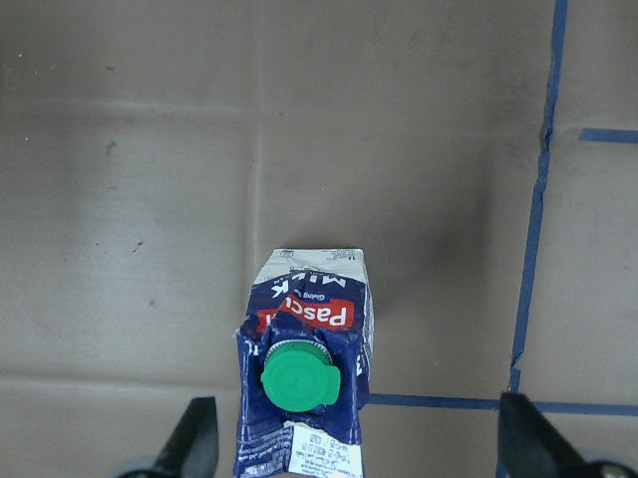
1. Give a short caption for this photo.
A Pascual milk carton with a green cap sits on a brown surface marked with blue tape, seen between two gripper fingers.
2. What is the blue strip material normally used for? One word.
Marking
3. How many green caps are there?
There is one green cap.
4. The milk at (304, 388) is how far from the camera? In inches, please. Number only.
8.3
5. how far away is the spot at (23, 351) from the spot at (449, 64)
In inches, please. Number only.
17.4
6. Next, the distance between the spot at (305, 222) and the milk at (304, 388). In inches, please. Number only.
7.8
